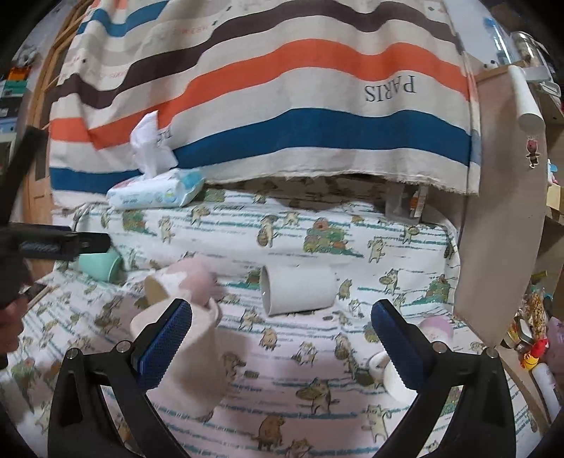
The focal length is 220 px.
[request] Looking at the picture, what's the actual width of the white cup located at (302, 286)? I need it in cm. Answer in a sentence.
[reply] Edge to edge, the white cup located at (302, 286) spans 7 cm.
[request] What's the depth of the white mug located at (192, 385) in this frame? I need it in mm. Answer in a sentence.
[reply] In this image, the depth of the white mug located at (192, 385) is roughly 142 mm.
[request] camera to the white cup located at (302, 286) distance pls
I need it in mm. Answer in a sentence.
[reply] The camera is separated from the white cup located at (302, 286) by 318 mm.
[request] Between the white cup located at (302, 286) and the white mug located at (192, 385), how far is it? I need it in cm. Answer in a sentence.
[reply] In the real scene, the white mug located at (192, 385) and the white cup located at (302, 286) are separated by 21 cm, point to point.
